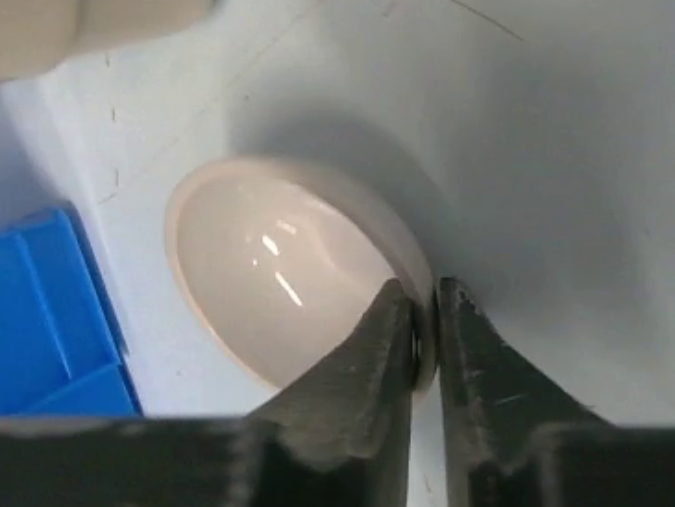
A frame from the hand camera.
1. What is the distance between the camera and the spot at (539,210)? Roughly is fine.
The spot at (539,210) sits about 5 in away.
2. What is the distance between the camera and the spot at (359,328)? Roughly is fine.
The spot at (359,328) sits about 5 in away.
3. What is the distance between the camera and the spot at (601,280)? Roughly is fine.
The spot at (601,280) sits about 5 in away.
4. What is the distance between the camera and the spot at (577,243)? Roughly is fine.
The spot at (577,243) sits about 5 in away.
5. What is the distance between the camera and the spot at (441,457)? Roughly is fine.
The spot at (441,457) sits about 7 in away.
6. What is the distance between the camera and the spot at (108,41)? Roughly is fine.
The spot at (108,41) sits about 6 in away.
